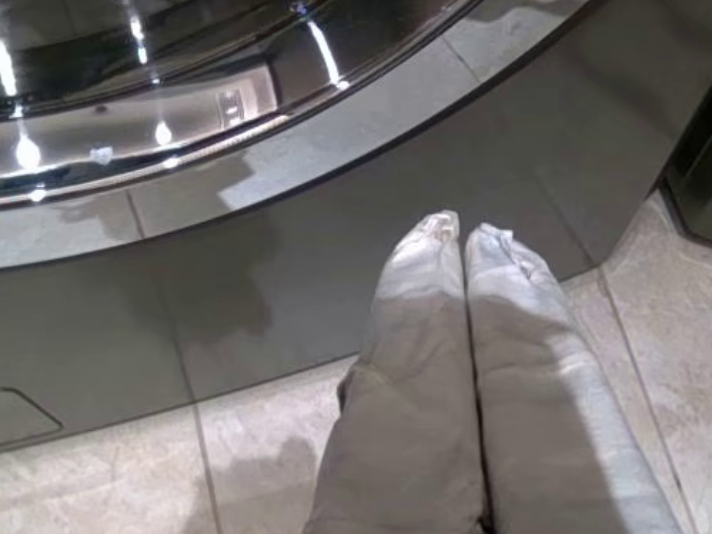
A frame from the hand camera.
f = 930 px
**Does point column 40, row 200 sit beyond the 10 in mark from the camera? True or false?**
true

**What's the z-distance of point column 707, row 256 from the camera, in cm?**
74.3 cm from the camera.

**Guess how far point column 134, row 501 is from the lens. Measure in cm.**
I'd say 67.4 cm.

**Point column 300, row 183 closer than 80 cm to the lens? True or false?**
true

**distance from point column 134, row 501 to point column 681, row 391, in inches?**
16.4 in

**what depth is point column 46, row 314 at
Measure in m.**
About 0.478 m.

